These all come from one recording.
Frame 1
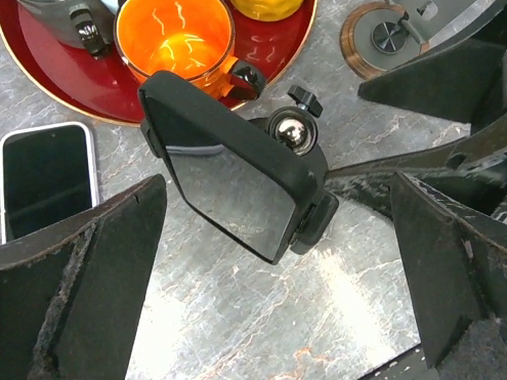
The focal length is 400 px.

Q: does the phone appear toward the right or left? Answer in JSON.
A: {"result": "left"}
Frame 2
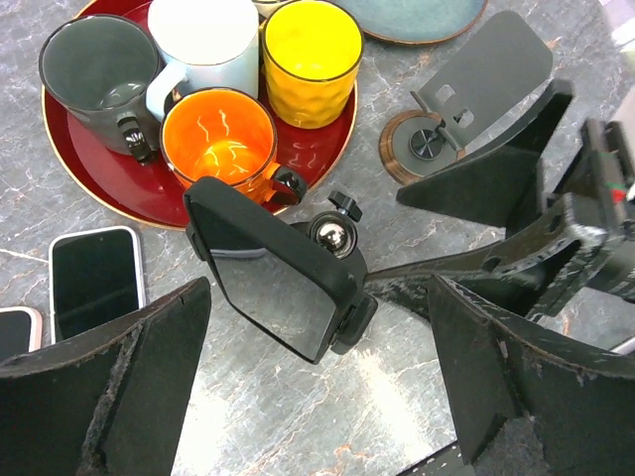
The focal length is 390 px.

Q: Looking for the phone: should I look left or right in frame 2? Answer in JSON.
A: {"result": "left"}
